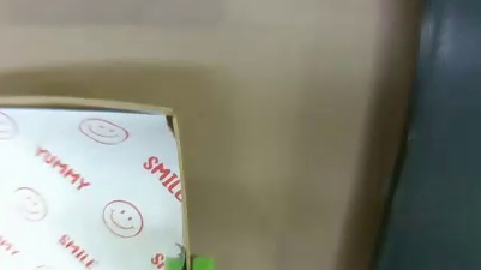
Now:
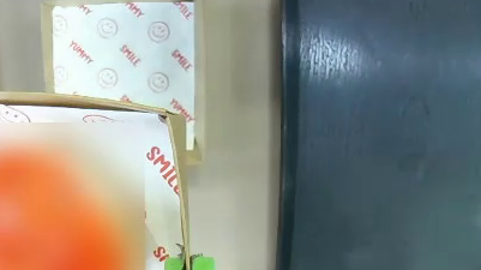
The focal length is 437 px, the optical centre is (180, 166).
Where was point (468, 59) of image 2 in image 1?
out of view
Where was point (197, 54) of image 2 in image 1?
out of view
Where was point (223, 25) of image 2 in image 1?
out of view
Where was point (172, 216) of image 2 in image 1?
moved
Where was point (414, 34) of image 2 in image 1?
out of view
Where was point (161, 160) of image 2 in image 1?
moved
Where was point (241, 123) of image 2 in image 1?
out of view
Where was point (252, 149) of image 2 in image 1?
out of view
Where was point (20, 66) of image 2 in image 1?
out of view
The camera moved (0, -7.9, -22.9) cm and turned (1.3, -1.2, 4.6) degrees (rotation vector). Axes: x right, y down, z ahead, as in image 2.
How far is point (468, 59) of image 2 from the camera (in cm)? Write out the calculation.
Match in image 1: out of view, so can't triangulate
Depth ≈ 33.5 cm
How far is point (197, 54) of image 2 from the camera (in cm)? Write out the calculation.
Match in image 1: out of view, so can't triangulate
Depth ≈ 36.2 cm
